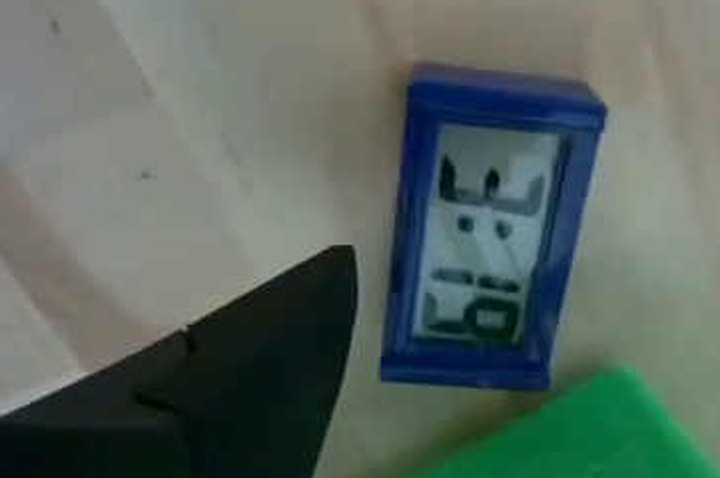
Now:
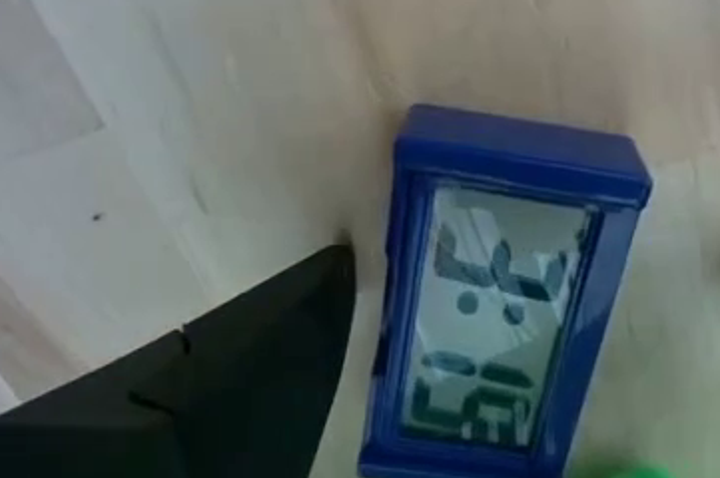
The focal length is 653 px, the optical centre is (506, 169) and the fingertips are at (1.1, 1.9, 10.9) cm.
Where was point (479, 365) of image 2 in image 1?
[476, 276]
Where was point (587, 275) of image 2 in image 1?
[560, 193]
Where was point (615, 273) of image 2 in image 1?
[582, 190]
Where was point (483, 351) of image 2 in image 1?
[479, 263]
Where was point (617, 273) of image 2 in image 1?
[584, 190]
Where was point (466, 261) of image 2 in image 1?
[464, 186]
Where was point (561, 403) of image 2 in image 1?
[544, 304]
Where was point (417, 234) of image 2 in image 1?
[426, 162]
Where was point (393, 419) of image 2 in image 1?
[408, 328]
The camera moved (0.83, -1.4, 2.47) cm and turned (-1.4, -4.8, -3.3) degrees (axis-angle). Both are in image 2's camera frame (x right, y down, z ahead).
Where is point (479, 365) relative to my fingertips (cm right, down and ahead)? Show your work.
Same point in image 1: (476, 276)
Lens distortion: small
With the camera's turn undone = (476, 276) rotated by (1.4, 4.8, 3.3) degrees = (525, 259)
Shift in y = 259 - 365 = -106 px
Pixels from centre = 259 - 169 = 90 px
Depth = (focal length * move down - pixels from centre * move ahead) / shift = (653 * (-1.4) - 90 * 2.47) / (-106) = (-914.2 - 222.3) / (-106) = -1136.5 / (-106) = 10.7 cm
Right of the camera = (x - centre x) * depth / focal length = (479 - 506) * 10.7 / 653 = -0.4 cm
Down from the camera = (y - centre y) * depth / focal length = (365 - 169) * 10.7 / 653 = 3.2 cm
Offset = (right, down, depth) - fingertips = (-0.4, 3.2, 10.7) - (1.1, 1.9, 10.9) = (-1.5, 1.3, -0.2) cm
Between the fingers? maybe
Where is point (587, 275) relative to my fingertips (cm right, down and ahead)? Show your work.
Same point in image 1: (560, 193)
Lens distortion: small
With the camera's turn undone = (560, 193) rotated by (1.4, 4.8, 3.3) degrees = (614, 182)
Shift in y = 182 - 275 = -93 px
Pixels from centre = 182 - 169 = 13 px
Depth = (focal length * move down - pixels from centre * move ahead) / shift = (653 * (-1.4) - 13 * 2.47) / (-93) = (-914.2 - 32.11) / (-93) = -946.31 / (-93) = 10.2 cm
Right of the camera = (x - centre x) * depth / focal length = (587 - 506) * 10.2 / 653 = 1.3 cm
Down from the camera = (y - centre y) * depth / focal length = (275 - 169) * 10.2 / 653 = 1.7 cm
Offset = (right, down, depth) - fingertips = (1.3, 1.7, 10.2) - (1.1, 1.9, 10.9) = (0.2, -0.2, -0.7) cm
Between the fingers? yes
